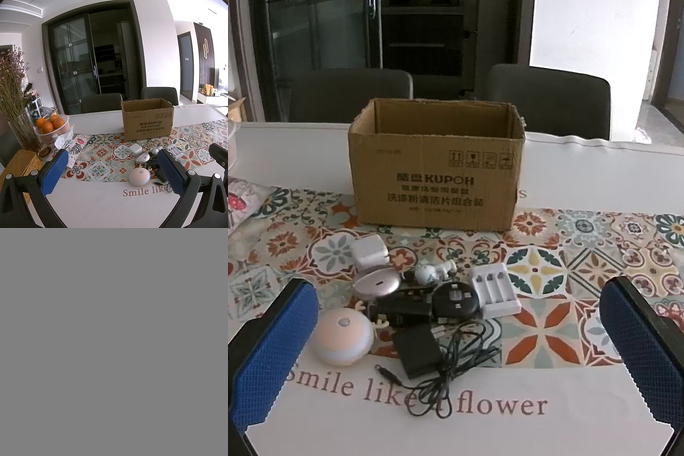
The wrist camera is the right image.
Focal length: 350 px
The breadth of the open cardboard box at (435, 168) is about 8.8 inches.
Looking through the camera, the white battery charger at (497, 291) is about 16.3 inches away.
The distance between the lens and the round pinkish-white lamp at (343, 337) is 12.6 inches.
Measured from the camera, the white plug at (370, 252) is 17.1 inches away.
